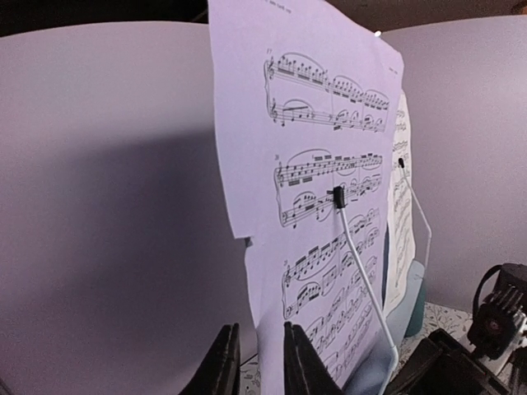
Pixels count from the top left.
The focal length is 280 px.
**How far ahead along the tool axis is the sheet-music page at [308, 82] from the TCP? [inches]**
Roughly 3.2 inches ahead of the tips.

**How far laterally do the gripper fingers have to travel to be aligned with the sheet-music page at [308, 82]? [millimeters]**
My estimate is 23 millimeters to the right.

